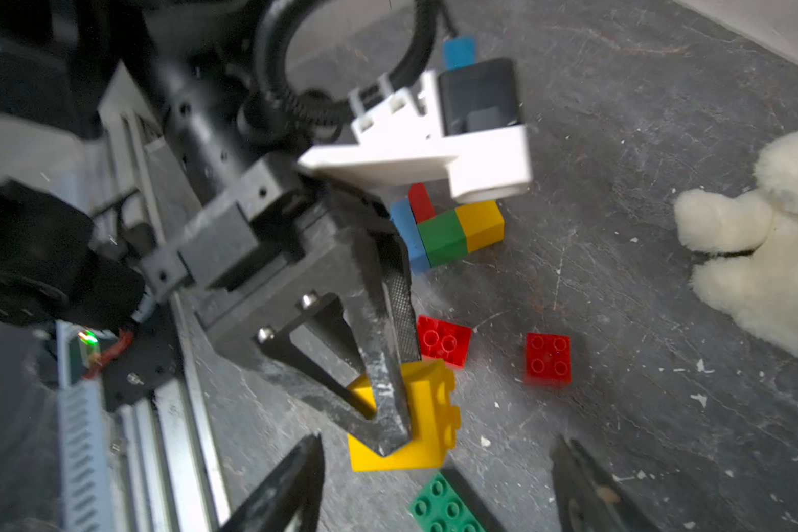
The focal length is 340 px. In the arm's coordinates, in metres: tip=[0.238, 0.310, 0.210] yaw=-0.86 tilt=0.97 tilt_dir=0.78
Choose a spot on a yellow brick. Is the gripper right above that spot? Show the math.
Yellow brick: pixel (433, 399)
Going straight down, the gripper lands at: (472, 456)
Gap right in the picture ≈ -0.009 m
Gap up in the picture ≈ 0.018 m
Picture right, in the arm's axes = (cos(yaw), sin(yaw)) = (cos(-0.86), sin(-0.86)) = (0.652, -0.758)
Picture up, in the arm's axes = (-sin(yaw), cos(yaw)) = (0.758, 0.652)
Move = gap right × picture right + gap up × picture up = -0.009 × (0.652, -0.758) + 0.018 × (0.758, 0.652) = (0.008, 0.019) m
New position = tip + move = (0.238, 0.310) + (0.008, 0.019) = (0.246, 0.329) m
Length of the move = √(0.008² + 0.019²) = 0.021 m
Lined up (within 0.02 m)? 0.021 ≥ 0.02, so no
